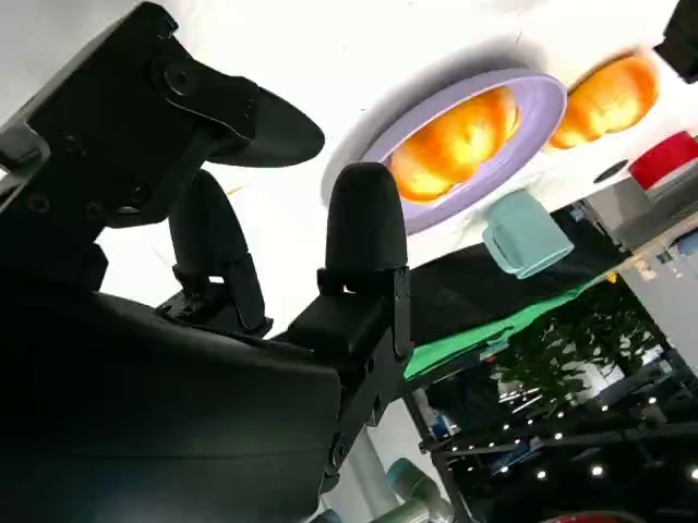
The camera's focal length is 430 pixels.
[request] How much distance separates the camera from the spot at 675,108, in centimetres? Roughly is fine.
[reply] Close to 53 cm.
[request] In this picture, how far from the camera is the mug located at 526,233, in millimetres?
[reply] Maybe 516 mm.
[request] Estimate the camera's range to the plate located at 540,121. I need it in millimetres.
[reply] Looks like 344 mm.
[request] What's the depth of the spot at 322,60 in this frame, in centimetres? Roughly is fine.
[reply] Looks like 21 cm.
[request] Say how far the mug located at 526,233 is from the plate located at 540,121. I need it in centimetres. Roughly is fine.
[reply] 20 cm
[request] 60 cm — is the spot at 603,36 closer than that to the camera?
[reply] yes
